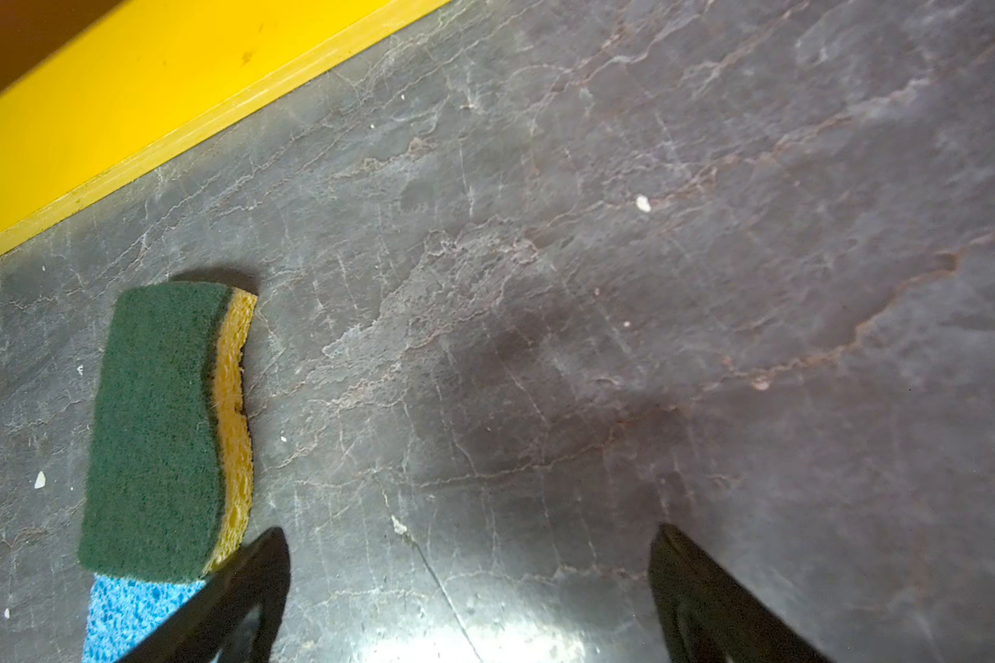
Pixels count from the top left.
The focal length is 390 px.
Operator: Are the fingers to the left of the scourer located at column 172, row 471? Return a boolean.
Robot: false
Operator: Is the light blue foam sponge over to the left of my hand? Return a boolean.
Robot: true
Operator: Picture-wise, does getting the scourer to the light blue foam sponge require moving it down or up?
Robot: down
